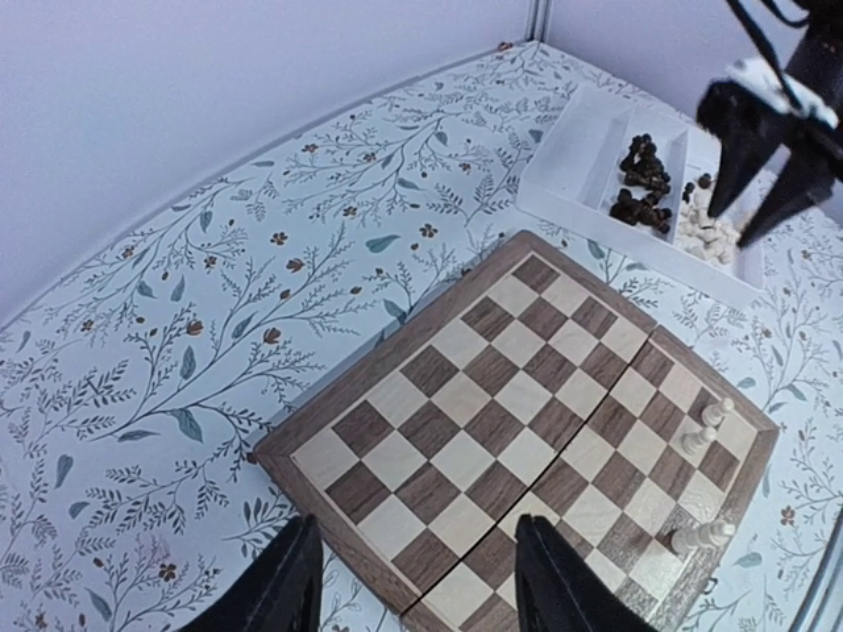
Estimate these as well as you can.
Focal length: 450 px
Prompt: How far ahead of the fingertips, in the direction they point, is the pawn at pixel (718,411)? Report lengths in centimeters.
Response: 15.5 centimeters

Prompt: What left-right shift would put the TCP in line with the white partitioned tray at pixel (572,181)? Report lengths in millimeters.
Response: 167 millimeters to the right

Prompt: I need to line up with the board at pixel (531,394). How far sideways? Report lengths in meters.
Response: 0.077 meters to the right

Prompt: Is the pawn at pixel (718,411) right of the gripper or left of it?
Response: right

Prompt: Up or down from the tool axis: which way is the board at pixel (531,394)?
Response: down

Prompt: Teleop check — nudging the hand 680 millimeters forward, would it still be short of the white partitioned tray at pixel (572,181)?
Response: nope

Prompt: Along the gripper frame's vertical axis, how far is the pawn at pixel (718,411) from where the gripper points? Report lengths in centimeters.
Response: 10.0 centimeters down

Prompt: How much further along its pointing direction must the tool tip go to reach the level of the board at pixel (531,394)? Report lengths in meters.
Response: 0.181 meters

